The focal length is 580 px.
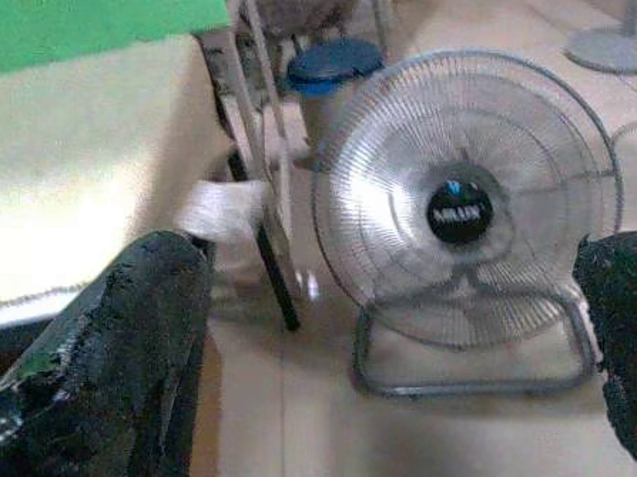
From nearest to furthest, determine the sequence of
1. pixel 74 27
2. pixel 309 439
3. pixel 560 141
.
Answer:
1. pixel 74 27
2. pixel 560 141
3. pixel 309 439

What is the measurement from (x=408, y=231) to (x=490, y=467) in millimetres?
345

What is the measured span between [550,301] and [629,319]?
2.537 feet

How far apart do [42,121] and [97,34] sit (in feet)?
0.414

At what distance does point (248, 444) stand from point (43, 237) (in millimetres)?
694

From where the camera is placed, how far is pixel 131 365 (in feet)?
0.243

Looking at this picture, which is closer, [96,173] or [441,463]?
[96,173]

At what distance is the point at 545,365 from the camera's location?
878mm

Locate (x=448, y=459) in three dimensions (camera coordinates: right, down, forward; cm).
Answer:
(18.3, 31.0, 82.4)

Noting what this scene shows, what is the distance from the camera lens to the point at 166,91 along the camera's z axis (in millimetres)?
407

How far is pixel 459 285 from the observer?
0.810 meters

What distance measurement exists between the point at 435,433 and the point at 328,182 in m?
0.395

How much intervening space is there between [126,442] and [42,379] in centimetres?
1.4

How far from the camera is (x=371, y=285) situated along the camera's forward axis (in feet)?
2.756

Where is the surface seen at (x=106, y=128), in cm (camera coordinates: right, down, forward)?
(-13.8, -7.1, 37.9)

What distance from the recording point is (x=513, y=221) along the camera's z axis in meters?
0.769

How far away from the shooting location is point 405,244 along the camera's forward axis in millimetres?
795

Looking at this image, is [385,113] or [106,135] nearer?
[106,135]

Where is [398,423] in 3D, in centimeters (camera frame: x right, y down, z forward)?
(12.0, 27.5, 87.2)

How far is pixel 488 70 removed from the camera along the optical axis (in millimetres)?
751

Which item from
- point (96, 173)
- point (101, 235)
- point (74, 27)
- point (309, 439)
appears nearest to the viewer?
point (101, 235)

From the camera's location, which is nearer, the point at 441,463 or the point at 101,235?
the point at 101,235

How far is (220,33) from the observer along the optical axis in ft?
1.642
